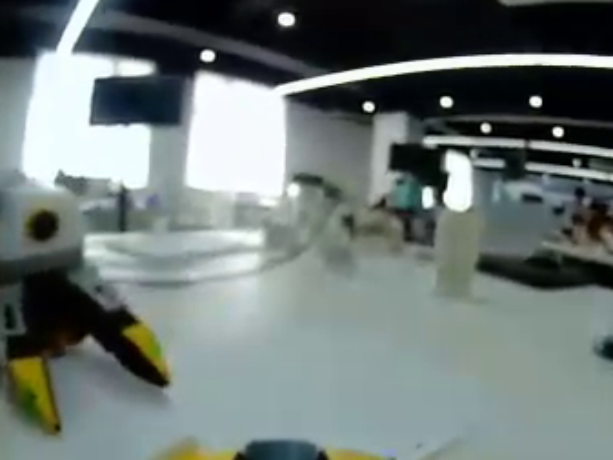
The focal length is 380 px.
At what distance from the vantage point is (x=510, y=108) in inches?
203.94

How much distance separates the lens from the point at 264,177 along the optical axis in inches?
220.83

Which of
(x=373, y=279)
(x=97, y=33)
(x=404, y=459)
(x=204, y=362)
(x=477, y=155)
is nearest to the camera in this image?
(x=404, y=459)

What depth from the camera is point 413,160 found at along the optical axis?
439.4 centimetres

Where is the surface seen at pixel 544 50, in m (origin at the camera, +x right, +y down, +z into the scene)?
(2.591, -2.017, 3.283)

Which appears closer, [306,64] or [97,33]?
[97,33]

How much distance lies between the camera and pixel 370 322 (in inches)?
16.39

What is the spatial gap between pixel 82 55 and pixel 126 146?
4.388 feet

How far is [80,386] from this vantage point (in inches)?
8.28

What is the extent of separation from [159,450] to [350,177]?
625.7 cm

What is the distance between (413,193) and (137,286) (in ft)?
13.76

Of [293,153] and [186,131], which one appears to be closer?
[186,131]

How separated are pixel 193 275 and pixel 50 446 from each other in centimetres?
42.4

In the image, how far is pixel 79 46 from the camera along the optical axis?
3747 mm

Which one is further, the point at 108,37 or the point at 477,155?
the point at 477,155

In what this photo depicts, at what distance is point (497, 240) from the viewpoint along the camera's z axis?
145.7 centimetres

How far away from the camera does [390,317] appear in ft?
1.45

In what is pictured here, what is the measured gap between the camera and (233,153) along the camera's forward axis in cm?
526.4

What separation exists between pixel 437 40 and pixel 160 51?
3401mm

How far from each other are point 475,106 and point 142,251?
6.06 metres

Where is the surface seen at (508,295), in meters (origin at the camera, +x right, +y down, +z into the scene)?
(0.360, 0.105, 0.613)

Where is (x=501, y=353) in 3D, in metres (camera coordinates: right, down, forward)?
(0.198, 0.117, 0.340)

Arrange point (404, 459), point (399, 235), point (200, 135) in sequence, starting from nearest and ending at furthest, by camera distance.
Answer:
1. point (404, 459)
2. point (399, 235)
3. point (200, 135)
